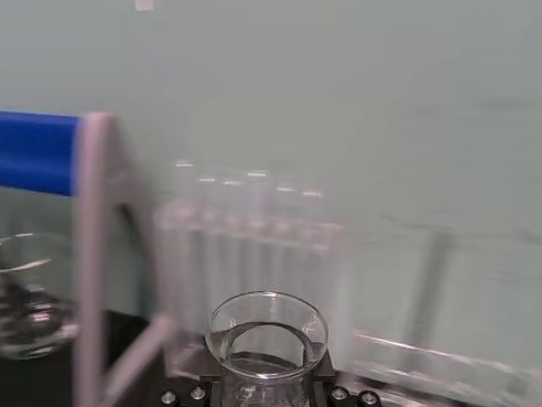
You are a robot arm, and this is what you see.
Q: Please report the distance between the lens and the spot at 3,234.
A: ~58.6 cm.
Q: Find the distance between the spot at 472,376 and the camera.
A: ~40.7 cm.
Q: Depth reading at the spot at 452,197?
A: ~36.9 cm.
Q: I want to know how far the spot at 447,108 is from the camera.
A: ~34.7 cm.
